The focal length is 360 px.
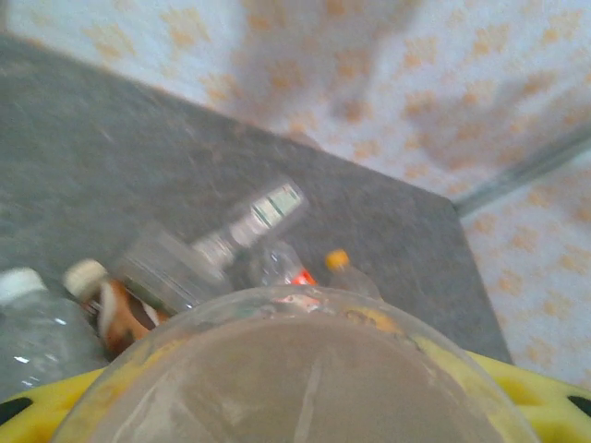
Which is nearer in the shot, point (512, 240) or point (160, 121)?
point (160, 121)

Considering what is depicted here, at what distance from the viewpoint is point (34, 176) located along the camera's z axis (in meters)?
0.35

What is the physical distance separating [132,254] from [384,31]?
40.6cm

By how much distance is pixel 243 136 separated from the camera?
1.792 ft

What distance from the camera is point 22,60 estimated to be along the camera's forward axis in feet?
1.31

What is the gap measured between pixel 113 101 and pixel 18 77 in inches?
3.67

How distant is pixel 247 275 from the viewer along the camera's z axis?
1.346ft

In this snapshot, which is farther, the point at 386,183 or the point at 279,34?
the point at 386,183

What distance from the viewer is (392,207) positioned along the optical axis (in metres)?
0.69

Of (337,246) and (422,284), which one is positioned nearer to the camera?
(337,246)

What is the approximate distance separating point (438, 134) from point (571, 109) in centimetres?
22.9

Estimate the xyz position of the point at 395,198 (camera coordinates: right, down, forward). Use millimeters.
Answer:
(205, -46, 711)

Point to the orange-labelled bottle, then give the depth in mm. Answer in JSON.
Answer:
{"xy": [302, 278], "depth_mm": 405}

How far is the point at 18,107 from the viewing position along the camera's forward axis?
37.3 centimetres

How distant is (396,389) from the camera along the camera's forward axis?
0.07 m

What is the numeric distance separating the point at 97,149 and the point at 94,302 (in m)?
0.19

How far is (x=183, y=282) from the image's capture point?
332mm

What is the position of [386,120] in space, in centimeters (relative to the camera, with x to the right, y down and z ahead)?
(15.9, -17.0, 60.5)
